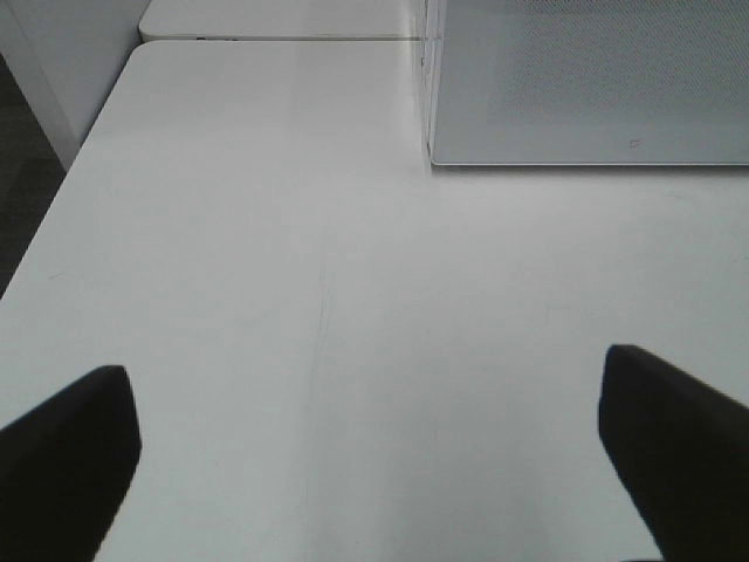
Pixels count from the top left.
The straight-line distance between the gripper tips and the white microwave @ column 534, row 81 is 417mm.
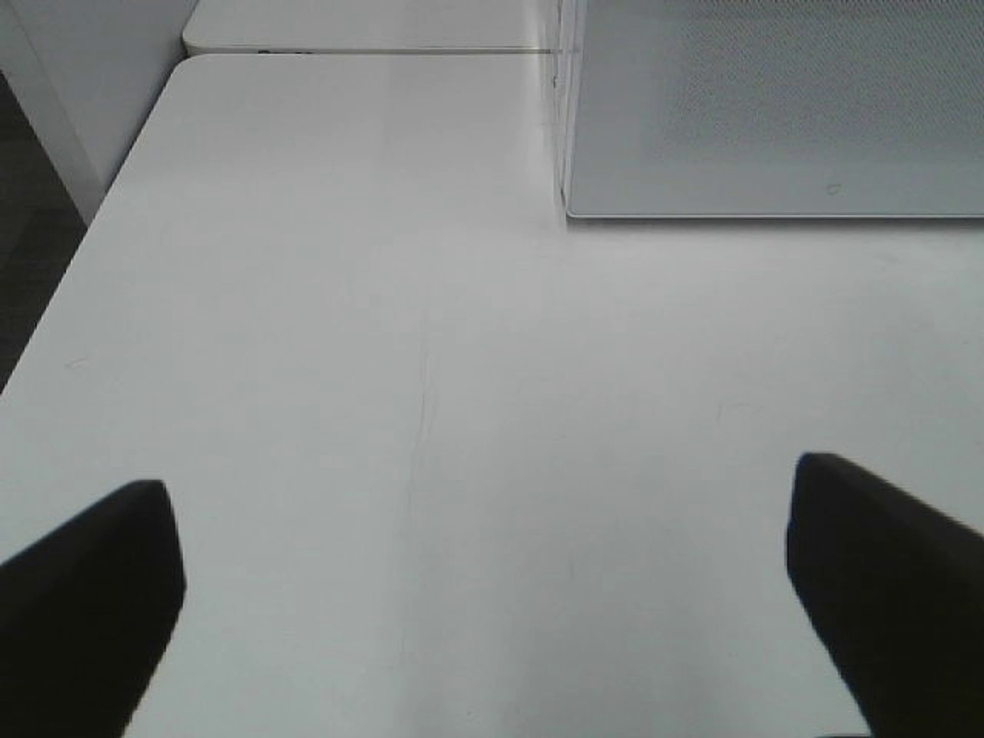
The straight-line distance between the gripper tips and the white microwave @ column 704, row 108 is 402mm.
